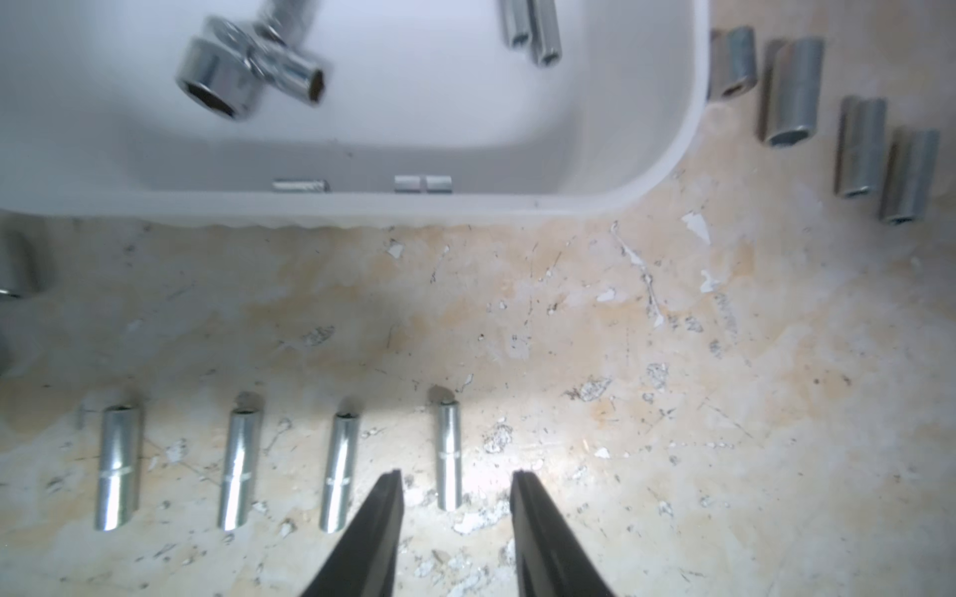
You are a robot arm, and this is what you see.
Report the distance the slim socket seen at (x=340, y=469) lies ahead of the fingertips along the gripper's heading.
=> 40 mm
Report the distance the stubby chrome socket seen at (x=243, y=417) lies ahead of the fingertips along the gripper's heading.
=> 46 mm
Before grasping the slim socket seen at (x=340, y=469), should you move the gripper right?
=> nope
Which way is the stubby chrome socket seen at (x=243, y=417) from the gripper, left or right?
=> left
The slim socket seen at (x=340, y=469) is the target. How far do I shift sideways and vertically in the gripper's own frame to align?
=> left: 57 mm, down: 44 mm
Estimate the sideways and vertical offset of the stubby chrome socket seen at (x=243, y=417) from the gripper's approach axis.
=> left: 96 mm, down: 20 mm
